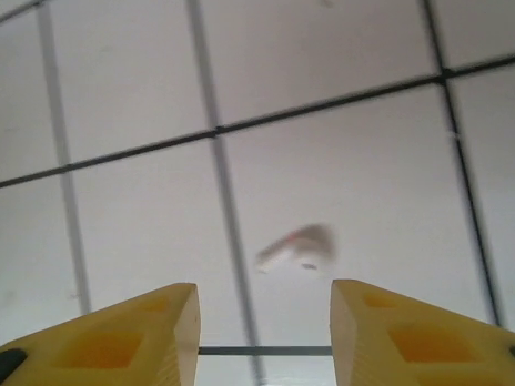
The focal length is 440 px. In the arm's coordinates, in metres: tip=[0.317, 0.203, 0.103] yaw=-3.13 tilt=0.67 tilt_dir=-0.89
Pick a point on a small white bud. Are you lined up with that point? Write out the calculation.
Small white bud: pixel (298, 249)
Where the gripper would land if lowered vertically: (364, 236)
Offset right in the image ≈ -0.028 m
Offset up in the image ≈ -0.007 m
Image right, in the arm's axes = (cos(yaw), sin(yaw)) = (cos(-3.13), sin(-3.13)) = (-1.000, -0.012)
Image up, in the arm's axes = (-sin(yaw), cos(yaw)) = (0.012, -1.000)
Move = offset right × image right + offset up × image up = -0.028 × (-1.000, -0.012) + (-0.007) × (0.012, -1.000) = (0.028, 0.007) m
Target = tip + move = (0.317, 0.203) + (0.028, 0.007) = (0.345, 0.210) m
Length of the move = √(0.028² + 0.007²) = 0.029 m
Lined up (within 0.02 m)? 0.029 ≥ 0.02, so no
